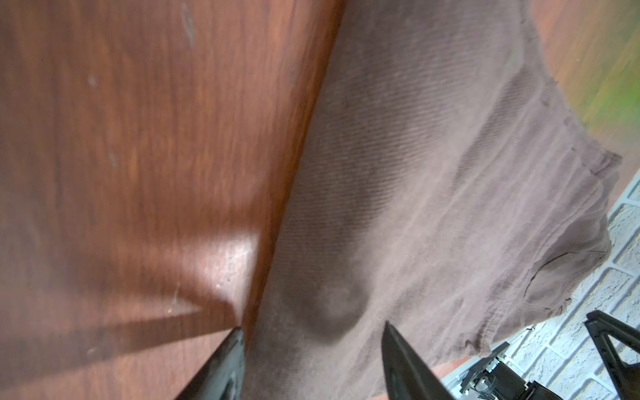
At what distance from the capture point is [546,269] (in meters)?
0.313

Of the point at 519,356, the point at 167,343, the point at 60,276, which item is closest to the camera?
the point at 60,276

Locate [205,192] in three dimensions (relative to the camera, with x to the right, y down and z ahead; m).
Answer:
(-0.036, -0.004, 0.073)

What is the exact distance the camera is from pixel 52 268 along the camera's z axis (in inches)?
2.40

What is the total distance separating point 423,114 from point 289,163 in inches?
1.84

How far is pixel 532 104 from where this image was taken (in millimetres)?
126

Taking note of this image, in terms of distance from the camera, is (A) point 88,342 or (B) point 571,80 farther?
(B) point 571,80

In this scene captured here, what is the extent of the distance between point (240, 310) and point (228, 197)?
1.99 inches

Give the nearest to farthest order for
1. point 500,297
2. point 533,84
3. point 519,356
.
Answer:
point 533,84
point 500,297
point 519,356

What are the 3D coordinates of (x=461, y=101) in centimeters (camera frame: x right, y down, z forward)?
(4.8, -3.2, 7.3)

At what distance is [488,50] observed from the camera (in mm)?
70

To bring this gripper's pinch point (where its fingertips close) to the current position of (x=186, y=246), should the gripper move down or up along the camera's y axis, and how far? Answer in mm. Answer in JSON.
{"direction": "up", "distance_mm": 38}

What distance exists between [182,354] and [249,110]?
0.312 ft

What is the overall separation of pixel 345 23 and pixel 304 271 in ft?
0.259

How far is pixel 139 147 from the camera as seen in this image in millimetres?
60

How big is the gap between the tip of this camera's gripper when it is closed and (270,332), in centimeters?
1.8

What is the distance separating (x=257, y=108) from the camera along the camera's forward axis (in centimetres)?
7.1

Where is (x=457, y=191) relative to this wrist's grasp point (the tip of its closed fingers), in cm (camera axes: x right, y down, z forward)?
(7.2, -5.8, 1.8)

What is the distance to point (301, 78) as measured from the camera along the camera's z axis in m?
0.074

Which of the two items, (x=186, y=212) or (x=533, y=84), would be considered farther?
(x=533, y=84)

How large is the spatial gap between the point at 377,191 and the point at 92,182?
0.262 feet

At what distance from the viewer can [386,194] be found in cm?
7.5

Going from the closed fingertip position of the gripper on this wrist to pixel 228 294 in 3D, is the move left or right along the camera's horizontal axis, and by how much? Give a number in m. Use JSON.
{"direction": "left", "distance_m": 0.035}

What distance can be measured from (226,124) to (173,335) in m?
0.079

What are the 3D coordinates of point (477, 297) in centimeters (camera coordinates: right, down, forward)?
(16.4, 8.6, 22.5)

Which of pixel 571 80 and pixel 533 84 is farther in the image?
pixel 571 80

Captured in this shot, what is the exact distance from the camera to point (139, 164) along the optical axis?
0.062 metres
